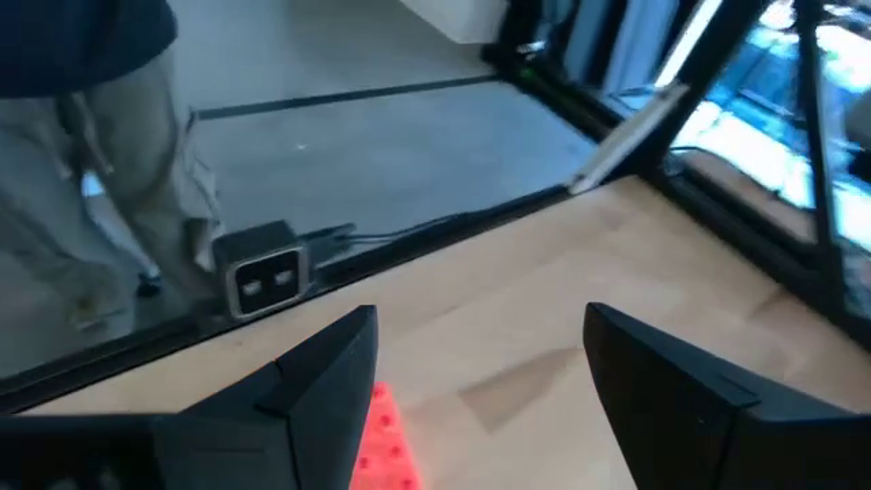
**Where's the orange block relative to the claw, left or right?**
From the hand's current position, the orange block is to the left.

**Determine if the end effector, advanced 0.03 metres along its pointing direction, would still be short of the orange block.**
Yes

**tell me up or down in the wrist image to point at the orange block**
To point straight at the orange block, the robot's hand shifts in its camera picture down.

